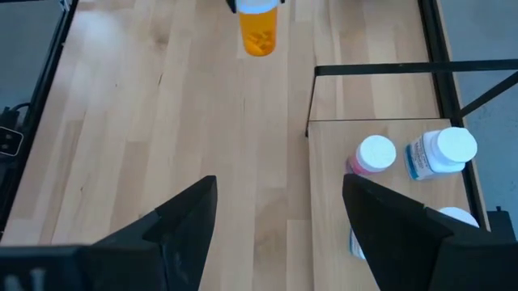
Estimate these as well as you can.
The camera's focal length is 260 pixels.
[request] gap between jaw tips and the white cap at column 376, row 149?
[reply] ~21.3 centimeters
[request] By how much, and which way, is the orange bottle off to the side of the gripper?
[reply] Left: 0.7 centimeters
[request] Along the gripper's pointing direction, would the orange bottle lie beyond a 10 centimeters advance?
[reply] Yes
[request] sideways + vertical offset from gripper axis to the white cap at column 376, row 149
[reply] Right: 11.9 centimeters / down: 4.9 centimeters
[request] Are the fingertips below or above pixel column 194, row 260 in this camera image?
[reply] Above
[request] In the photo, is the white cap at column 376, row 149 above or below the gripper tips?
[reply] Above
